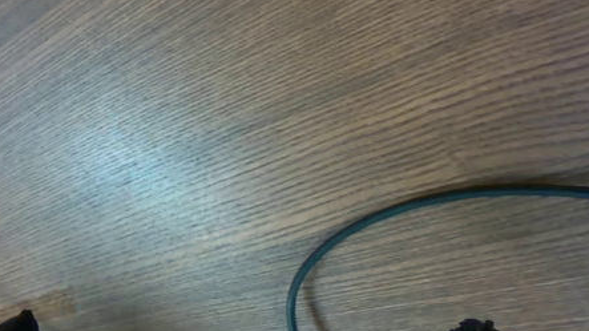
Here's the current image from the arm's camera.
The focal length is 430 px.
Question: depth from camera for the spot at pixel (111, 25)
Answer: It's about 0.209 metres away.

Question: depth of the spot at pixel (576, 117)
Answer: The spot at pixel (576, 117) sits about 0.160 metres away.

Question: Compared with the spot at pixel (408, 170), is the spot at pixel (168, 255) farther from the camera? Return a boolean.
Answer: True

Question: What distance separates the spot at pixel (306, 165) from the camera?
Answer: 0.188 metres.

